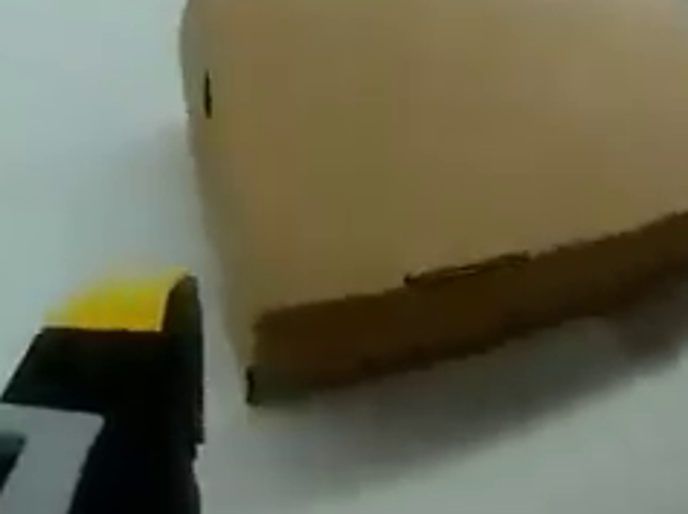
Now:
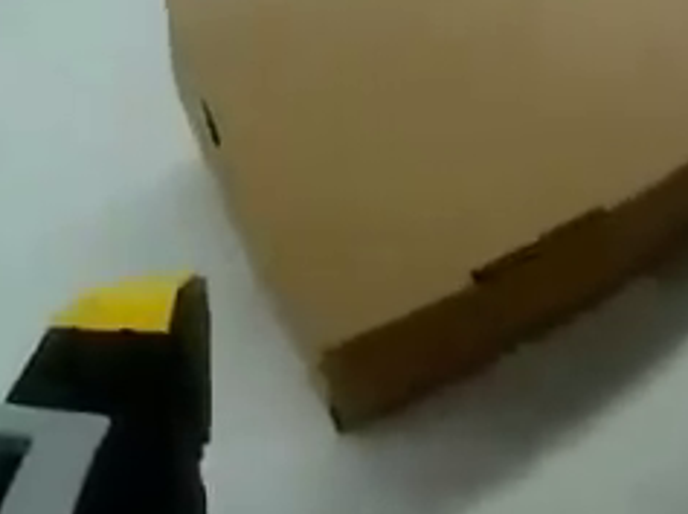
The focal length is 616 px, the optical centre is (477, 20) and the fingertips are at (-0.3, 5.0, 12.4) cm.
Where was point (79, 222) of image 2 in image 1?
[60, 155]
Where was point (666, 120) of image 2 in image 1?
[609, 191]
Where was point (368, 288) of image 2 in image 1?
[316, 268]
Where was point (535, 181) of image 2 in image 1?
[479, 216]
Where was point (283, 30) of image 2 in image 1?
[292, 29]
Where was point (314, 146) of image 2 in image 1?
[297, 137]
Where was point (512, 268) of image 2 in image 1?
[441, 283]
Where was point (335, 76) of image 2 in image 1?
[329, 82]
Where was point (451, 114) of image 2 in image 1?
[421, 141]
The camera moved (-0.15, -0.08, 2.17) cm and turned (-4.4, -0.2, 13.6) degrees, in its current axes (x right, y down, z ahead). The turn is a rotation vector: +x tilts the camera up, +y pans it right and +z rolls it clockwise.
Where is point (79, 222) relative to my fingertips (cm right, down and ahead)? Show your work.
Match in image 1: (60, 155)
Lens distortion: too large to triangulate
Estimated depth ≈ 21.6 cm
Right of the camera ≈ -17.3 cm
Down from the camera ≈ 8.8 cm
Offset = (right, down, depth) - fingertips = (-17.3, 8.8, 21.6) - (-0.3, 5.0, 12.4) = (-17.0, 3.8, 9.2) cm
Between the fingers? no
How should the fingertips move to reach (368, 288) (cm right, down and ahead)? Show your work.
Match in image 1: (316, 268)
Lens distortion: too large to triangulate
Estimated depth ≈ 13.0 cm
Right of the camera ≈ -2.5 cm
Down from the camera ≈ 6.1 cm
Offset = (right, down, depth) - fingertips = (-2.5, 6.1, 13.0) - (-0.3, 5.0, 12.4) = (-2.2, 1.1, 0.6) cm
Between the fingers? maybe
